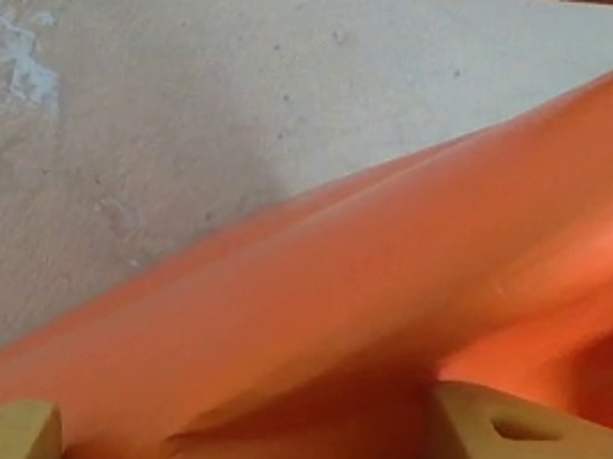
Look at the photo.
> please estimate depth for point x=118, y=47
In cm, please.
24.9 cm
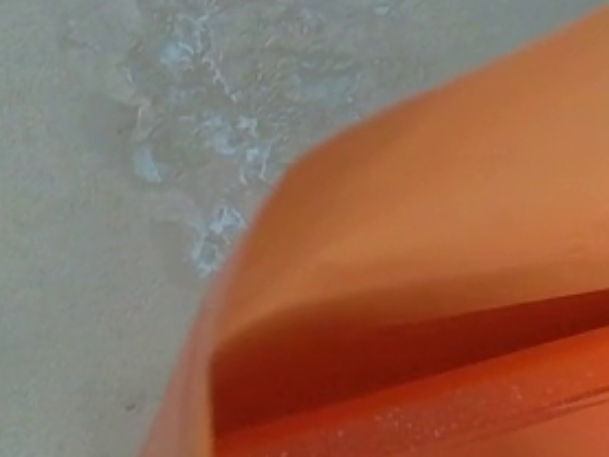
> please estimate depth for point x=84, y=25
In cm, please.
26.5 cm
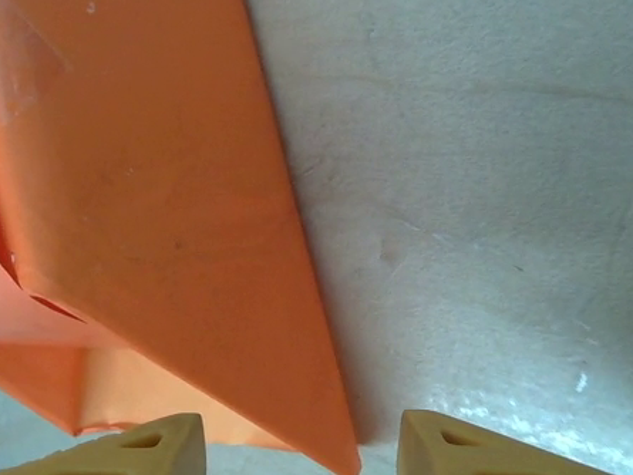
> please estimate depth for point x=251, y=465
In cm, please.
19.0 cm
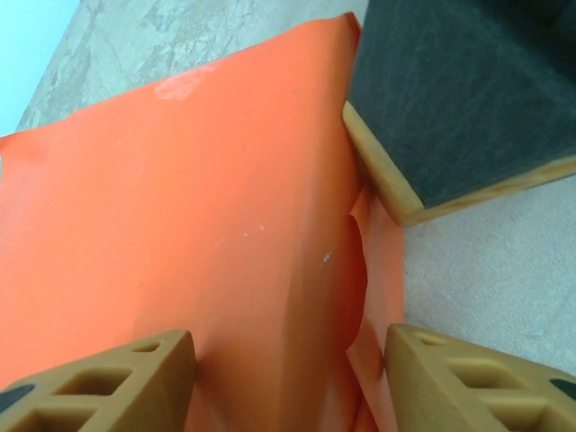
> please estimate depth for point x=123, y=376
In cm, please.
7.2 cm
